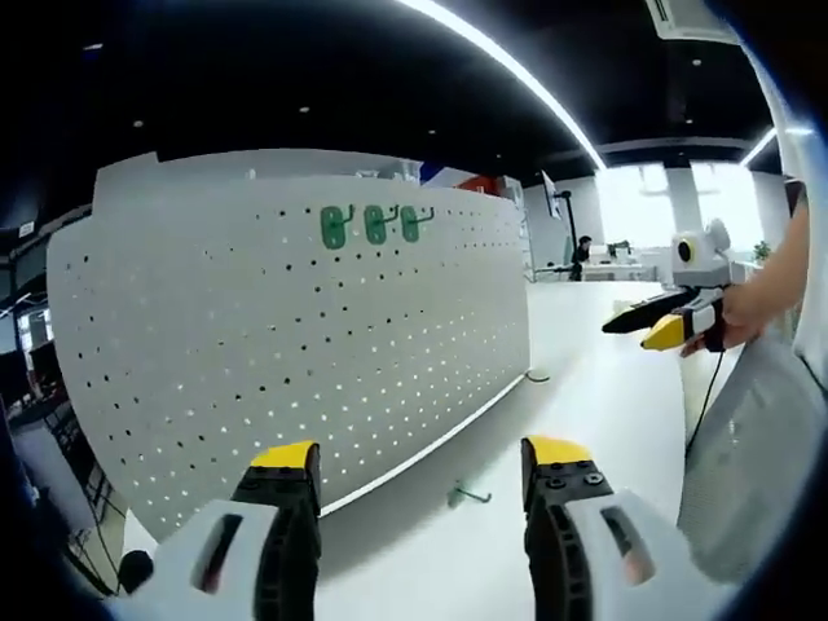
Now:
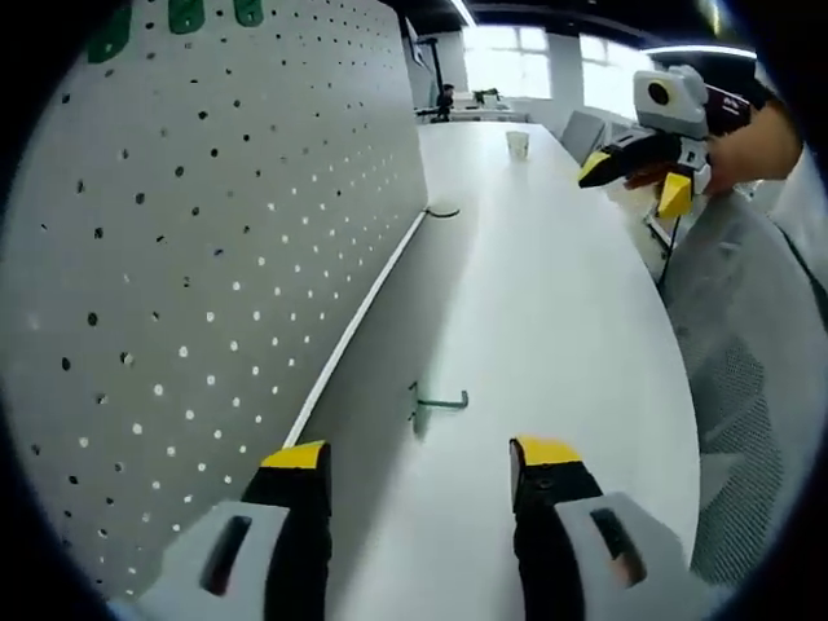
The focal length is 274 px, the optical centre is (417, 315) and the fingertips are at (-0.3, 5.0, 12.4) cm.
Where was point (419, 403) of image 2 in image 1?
[458, 490]
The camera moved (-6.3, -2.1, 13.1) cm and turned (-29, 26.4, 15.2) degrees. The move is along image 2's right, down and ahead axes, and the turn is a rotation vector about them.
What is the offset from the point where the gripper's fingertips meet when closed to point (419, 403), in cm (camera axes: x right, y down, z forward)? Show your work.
Match in image 1: (458, 490)
Lens distortion: too large to triangulate
Depth by eye ≈ 20.6 cm
Right of the camera ≈ 0.1 cm
Down from the camera ≈ 6.8 cm
Offset = (right, down, depth) - fingertips = (0.1, 6.8, 20.6) - (-0.3, 5.0, 12.4) = (0.4, 1.8, 8.2) cm
Between the fingers? no
